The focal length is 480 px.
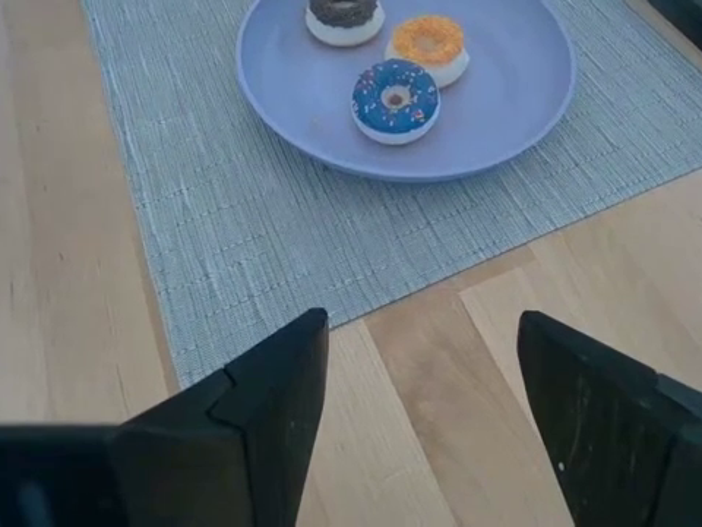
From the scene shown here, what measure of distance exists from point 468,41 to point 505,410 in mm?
236

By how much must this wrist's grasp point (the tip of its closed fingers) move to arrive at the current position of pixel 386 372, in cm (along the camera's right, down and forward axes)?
(-0.1, 3.0, 10.6)

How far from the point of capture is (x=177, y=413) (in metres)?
0.06

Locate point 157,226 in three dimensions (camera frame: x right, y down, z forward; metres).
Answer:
(-0.100, -0.019, 0.254)

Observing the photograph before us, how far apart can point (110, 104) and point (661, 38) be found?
368mm

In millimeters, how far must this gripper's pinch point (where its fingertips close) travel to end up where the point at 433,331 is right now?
117

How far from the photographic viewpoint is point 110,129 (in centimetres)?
28.7

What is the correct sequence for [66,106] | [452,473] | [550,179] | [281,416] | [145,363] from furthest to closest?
[66,106], [550,179], [145,363], [452,473], [281,416]

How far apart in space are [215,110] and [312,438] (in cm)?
24.7

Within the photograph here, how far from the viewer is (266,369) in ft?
0.25

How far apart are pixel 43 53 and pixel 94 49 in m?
0.03

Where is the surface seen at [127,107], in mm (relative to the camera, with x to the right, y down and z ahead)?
(-134, -94, 295)

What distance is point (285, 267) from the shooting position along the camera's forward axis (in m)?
0.24

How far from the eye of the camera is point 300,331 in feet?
0.31

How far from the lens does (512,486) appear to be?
0.622 ft

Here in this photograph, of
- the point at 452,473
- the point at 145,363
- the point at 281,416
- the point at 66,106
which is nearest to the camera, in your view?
the point at 281,416

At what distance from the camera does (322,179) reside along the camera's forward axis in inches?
10.47

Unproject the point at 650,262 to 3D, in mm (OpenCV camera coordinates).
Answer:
(155, 0, 236)

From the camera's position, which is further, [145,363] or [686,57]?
[686,57]

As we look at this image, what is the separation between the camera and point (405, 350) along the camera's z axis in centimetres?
21.8

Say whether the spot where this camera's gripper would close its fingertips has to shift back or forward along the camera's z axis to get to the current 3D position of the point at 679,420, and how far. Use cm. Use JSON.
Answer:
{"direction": "back", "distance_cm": 5.0}

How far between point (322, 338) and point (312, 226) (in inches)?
6.34

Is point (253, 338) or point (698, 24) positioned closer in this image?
point (253, 338)

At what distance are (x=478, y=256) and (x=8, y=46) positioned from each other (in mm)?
331

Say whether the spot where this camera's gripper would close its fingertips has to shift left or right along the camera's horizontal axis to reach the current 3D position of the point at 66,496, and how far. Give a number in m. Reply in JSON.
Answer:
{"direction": "left", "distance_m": 0.040}

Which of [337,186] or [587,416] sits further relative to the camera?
[337,186]

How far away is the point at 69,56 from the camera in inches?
12.49
